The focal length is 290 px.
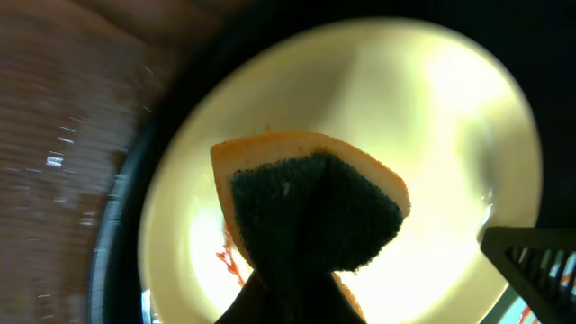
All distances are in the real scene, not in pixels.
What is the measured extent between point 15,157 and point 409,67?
0.529ft

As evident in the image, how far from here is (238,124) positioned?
12.3cm

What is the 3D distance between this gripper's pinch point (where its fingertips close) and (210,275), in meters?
0.054

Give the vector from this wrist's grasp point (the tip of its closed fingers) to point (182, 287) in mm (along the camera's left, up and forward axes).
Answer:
(47, -22, 35)

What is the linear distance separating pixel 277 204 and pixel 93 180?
0.302 feet

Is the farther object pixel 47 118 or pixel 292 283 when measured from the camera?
pixel 47 118

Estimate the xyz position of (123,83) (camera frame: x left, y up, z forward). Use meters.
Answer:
(0.064, 0.031, 0.112)

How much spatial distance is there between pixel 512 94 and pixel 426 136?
4.2cm

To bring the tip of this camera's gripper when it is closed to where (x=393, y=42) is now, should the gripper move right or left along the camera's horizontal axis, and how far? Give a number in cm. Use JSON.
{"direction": "right", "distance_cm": 4.2}

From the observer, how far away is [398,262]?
0.523 feet

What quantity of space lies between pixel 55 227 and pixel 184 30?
98mm

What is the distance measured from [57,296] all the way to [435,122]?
18.8 centimetres

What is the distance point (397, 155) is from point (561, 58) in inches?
3.97

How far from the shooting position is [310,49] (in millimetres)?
113

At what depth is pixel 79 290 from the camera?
0.131m

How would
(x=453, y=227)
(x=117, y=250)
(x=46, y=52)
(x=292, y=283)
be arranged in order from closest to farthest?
1. (x=292, y=283)
2. (x=46, y=52)
3. (x=117, y=250)
4. (x=453, y=227)

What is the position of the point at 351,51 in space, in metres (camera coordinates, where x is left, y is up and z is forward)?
(-0.024, 0.044, 0.115)

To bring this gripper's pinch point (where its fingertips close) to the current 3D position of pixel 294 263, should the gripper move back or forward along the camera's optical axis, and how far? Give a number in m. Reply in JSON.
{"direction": "back", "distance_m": 0.024}

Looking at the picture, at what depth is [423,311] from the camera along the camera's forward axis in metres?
0.180

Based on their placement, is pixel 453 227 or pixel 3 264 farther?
pixel 453 227

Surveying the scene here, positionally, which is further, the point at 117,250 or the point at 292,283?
the point at 117,250

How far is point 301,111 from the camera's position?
124mm

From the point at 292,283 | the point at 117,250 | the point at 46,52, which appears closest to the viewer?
the point at 292,283

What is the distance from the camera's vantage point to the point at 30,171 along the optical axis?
0.114 m

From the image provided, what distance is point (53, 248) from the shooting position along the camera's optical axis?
0.406ft

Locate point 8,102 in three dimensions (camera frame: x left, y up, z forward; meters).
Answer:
(0.103, 0.022, 0.106)

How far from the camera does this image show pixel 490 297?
0.175 meters
